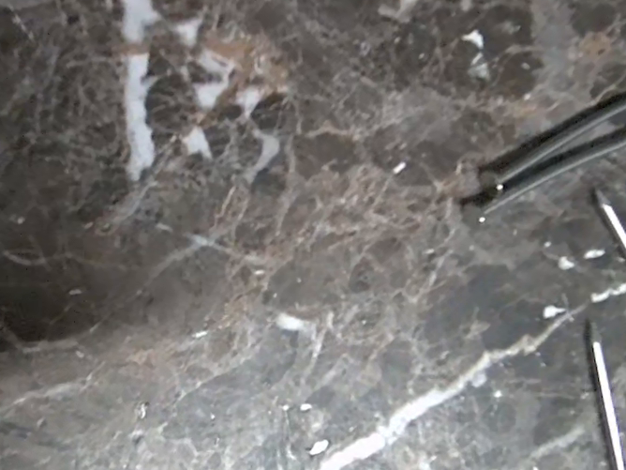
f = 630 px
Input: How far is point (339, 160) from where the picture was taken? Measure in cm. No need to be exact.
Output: 16 centimeters
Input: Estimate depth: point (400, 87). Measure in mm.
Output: 167 millimeters
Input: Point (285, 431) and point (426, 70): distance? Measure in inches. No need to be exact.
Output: 4 inches
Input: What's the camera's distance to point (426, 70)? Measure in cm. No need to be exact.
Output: 17 centimeters
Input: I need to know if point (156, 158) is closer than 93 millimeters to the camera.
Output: no
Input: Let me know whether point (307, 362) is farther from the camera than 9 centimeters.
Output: yes
